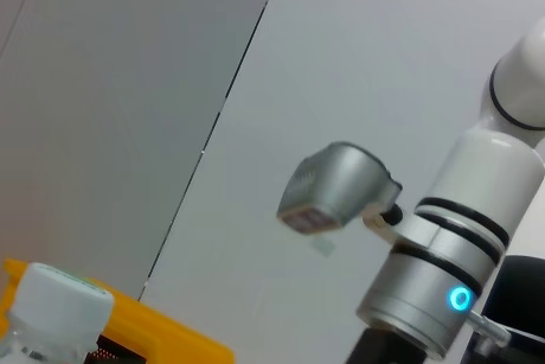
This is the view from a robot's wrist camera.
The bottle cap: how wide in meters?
The breadth of the bottle cap is about 0.021 metres.
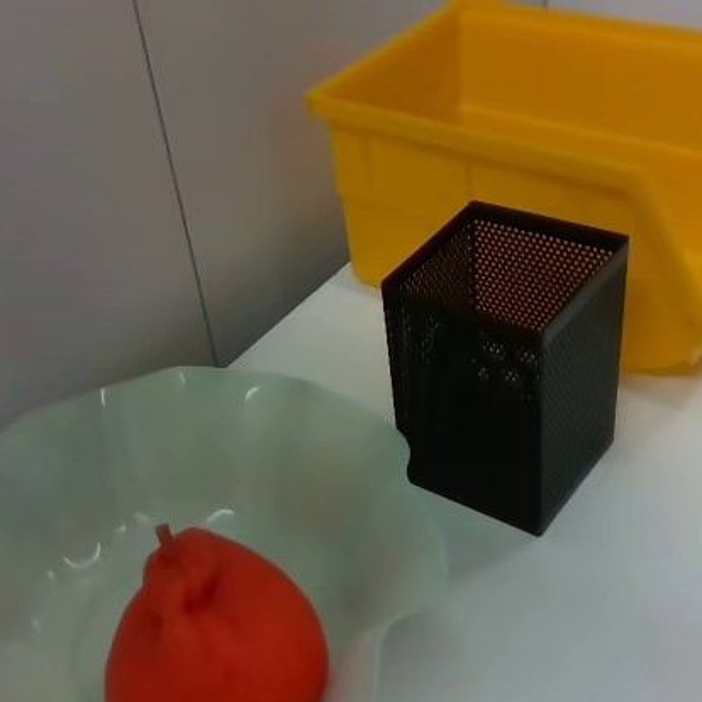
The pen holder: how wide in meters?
The breadth of the pen holder is about 0.098 metres.
